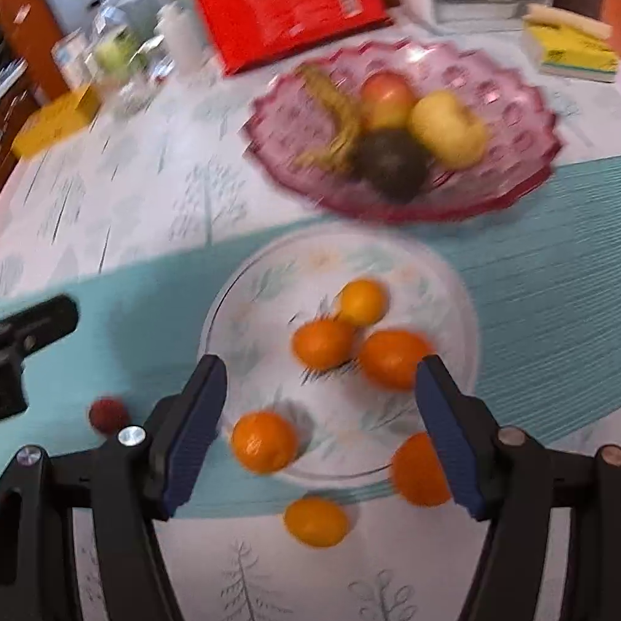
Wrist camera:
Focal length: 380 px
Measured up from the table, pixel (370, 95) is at 5.3 centimeters.
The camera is 24.5 centimeters above the table.
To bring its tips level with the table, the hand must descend 11.9 centimeters.
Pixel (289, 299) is 0.0 centimeters above the table.
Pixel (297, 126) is 3.6 centimeters above the table.
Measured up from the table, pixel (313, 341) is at 3.2 centimeters.
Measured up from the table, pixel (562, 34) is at 6.1 centimeters.
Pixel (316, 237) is 0.0 centimeters above the table.
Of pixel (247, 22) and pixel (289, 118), pixel (289, 118) is lower.
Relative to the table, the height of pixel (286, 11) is 7.7 centimeters.
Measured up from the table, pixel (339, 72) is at 4.8 centimeters.
